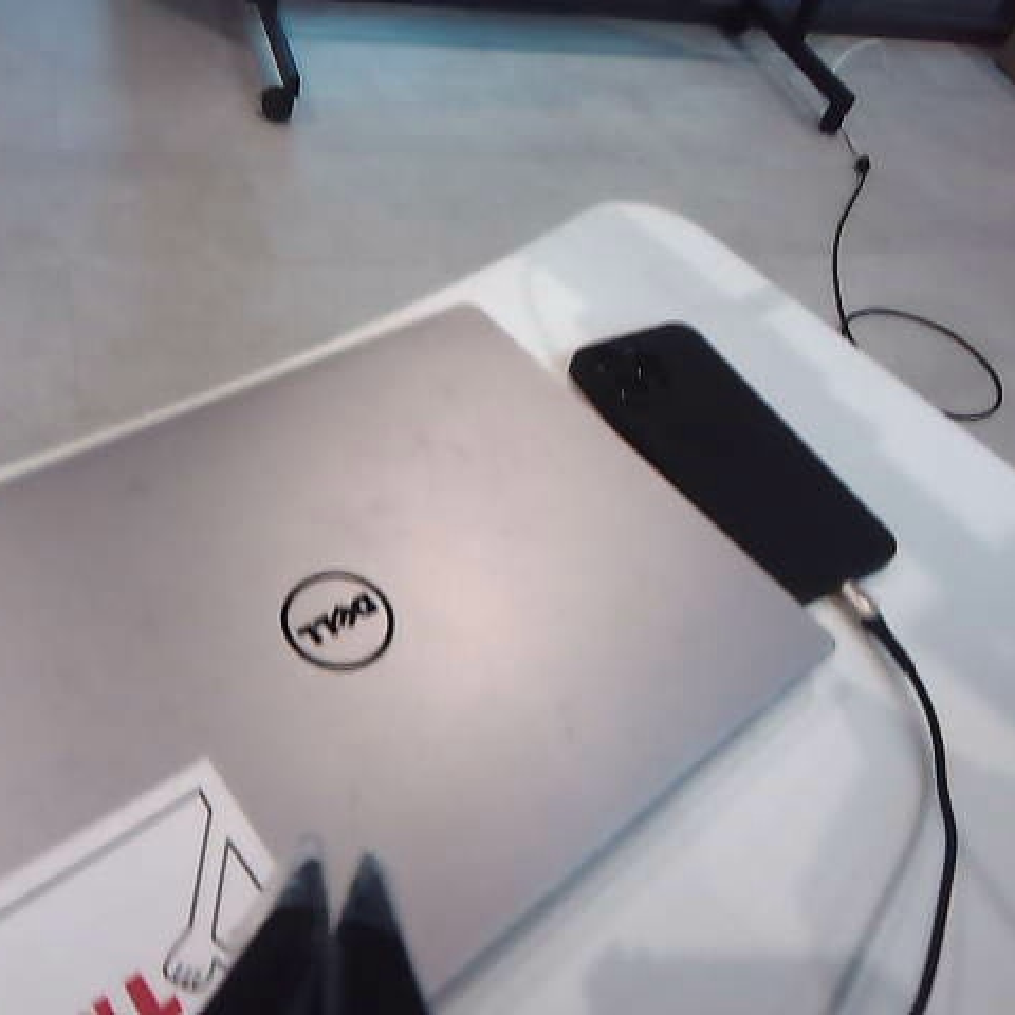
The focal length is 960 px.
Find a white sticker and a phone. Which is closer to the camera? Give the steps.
White sticker: pixel (119, 925), depth ≈ 26.5 cm
Phone: pixel (658, 381), depth ≈ 47.0 cm
Compare the depths: 26.5 < 47.0
Answer: white sticker
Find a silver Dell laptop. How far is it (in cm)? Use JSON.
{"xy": [381, 582], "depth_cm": 35.3}
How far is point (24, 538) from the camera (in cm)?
33.6
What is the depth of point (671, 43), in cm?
240.9
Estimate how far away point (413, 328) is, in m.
0.45
